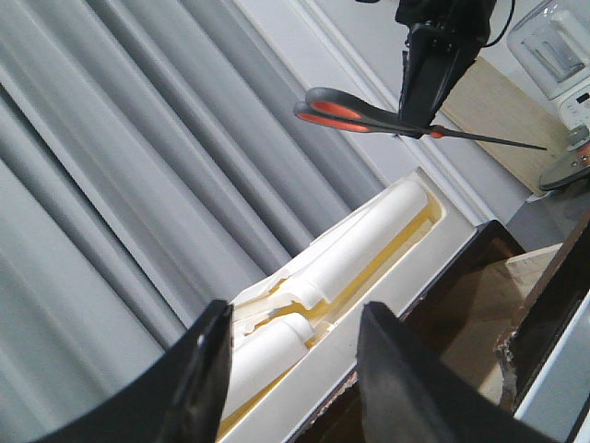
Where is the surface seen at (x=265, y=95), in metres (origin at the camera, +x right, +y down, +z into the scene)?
(-0.070, -0.247, 1.043)

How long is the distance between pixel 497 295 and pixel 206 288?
55.8 centimetres

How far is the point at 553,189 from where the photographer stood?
103.1 centimetres

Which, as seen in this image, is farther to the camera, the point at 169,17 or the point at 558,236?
the point at 169,17

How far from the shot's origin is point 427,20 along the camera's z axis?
0.34 metres

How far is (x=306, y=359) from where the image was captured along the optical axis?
0.961ft

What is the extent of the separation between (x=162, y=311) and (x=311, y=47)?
70.9cm

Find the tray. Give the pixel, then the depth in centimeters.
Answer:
[369, 250], 33.9 centimeters

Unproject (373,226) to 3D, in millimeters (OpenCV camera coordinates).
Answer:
(60, 18, 349)

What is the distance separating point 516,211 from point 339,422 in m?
1.00

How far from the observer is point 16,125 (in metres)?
0.77

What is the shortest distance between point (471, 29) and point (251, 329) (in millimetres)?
271

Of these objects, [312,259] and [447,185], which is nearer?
[312,259]

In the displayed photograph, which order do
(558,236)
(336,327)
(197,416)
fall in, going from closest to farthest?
(197,416) → (336,327) → (558,236)

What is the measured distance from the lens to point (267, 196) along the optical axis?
93.4 cm

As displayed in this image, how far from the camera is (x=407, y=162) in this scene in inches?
42.37

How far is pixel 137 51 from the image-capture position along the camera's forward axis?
949 millimetres

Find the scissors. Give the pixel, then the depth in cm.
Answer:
(359, 113), 34.6 cm

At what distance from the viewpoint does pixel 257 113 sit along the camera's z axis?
3.277 feet
